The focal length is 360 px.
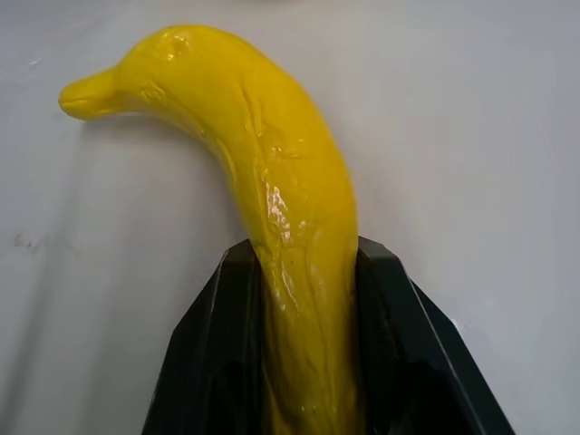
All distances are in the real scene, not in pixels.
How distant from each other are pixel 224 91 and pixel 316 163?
28mm

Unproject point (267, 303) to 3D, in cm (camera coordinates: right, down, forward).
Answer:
(-0.3, 1.7, 7.0)

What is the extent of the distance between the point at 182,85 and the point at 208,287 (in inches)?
2.03

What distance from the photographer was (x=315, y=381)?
0.065 metres

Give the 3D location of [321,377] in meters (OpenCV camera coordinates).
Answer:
(0.007, 0.030, 0.065)

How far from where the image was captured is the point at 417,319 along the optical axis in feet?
0.200

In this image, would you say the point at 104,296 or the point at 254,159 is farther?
the point at 104,296

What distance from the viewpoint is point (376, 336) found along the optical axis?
6.3 cm

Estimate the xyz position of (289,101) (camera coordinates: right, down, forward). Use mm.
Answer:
(1, -28, 86)

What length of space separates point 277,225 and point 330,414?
0.121 ft

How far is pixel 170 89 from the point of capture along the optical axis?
0.090 m

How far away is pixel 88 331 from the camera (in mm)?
100

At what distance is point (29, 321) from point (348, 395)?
0.094 meters

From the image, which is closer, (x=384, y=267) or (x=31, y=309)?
(x=384, y=267)

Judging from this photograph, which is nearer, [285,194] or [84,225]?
[285,194]

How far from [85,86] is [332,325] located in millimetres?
101

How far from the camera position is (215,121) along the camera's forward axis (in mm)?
85

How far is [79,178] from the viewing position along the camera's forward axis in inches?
4.68

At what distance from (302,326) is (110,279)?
67 mm

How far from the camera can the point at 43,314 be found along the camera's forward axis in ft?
0.339

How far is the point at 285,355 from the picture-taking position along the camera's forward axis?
0.067 meters
